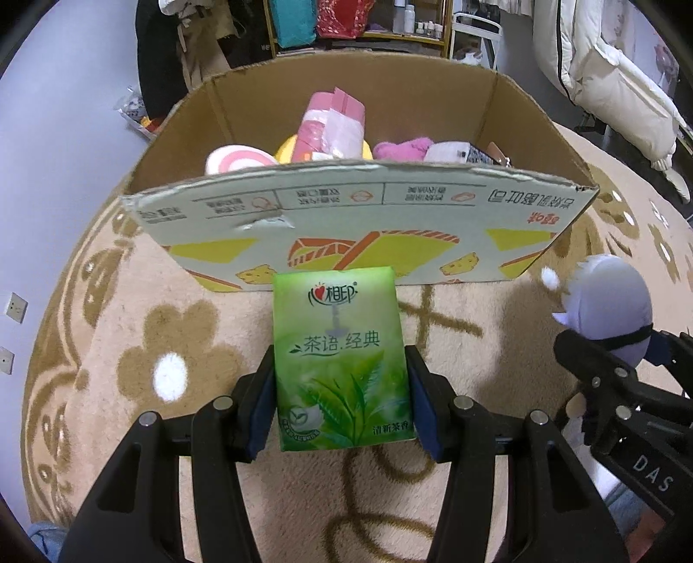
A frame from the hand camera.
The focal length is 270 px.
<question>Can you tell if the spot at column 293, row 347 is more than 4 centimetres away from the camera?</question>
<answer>Yes</answer>
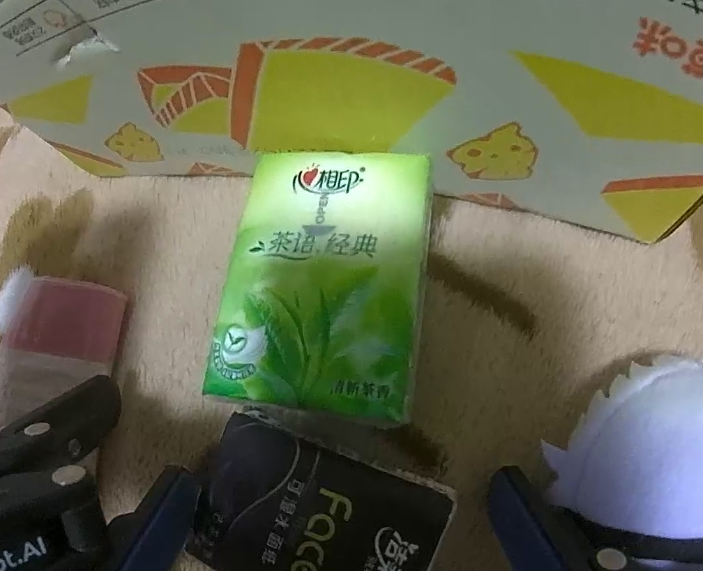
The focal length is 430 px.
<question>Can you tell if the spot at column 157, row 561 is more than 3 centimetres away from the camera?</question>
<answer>Yes</answer>
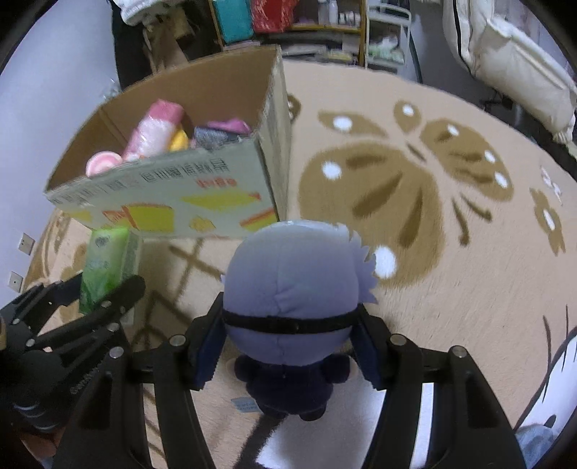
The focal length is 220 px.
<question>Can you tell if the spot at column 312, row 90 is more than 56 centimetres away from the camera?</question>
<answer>No</answer>
